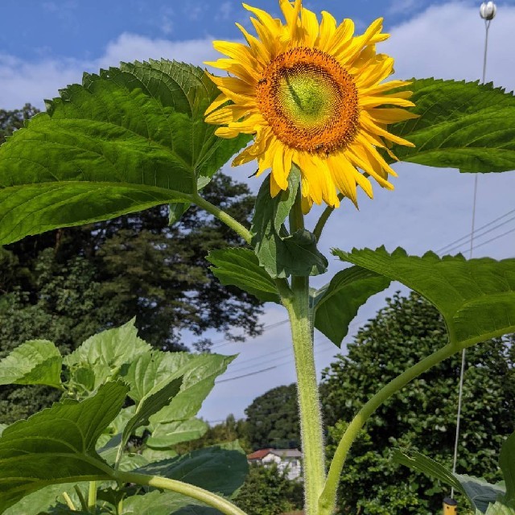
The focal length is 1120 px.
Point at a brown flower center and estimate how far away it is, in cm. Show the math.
Location: (309, 100)
Edge pixels: (275, 58), (345, 146)
Apparent size = √((345 − 275)² + (146 − 58)²) = 112 px
Actual size ≈ 12.7 cm
Distance = focal length × actual size / apparent size = 1120 × 12.7 / 112 = 127.0 cm
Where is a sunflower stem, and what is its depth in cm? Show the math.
Location: (306, 379)
Edge pixels: (297, 198), (316, 514)
Apparent size = √((316 − 297)² + (514 − 198)²) = 317 px
Actual size ≈ 35.1 cm
Distance = focal length × actual size / apparent size = 1120 × 35.1 / 317 = 124.0 cm
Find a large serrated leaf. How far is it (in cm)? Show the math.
Location: (172, 369)
Edge pixels: (130, 385), (224, 370)
Apparent size = √((224 − 130)² + (385 − 370)²) = 95 px
Actual size ≈ 14.6 cm
Distance = focal length × actual size / apparent size = 1120 × 14.6 / 95 = 172.1 cm
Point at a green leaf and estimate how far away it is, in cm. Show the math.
Location: (453, 480)
Edge pixels: (393, 451), (496, 499)
Apparent size = √((496 − 393)² + (499 − 451)²) = 114 px
Actual size ≈ 13.8 cm
Distance = focal length × actual size / apparent size = 1120 × 13.8 / 114 = 135.6 cm
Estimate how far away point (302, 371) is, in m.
1.242
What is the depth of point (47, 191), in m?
1.276
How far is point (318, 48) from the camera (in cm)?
126.5
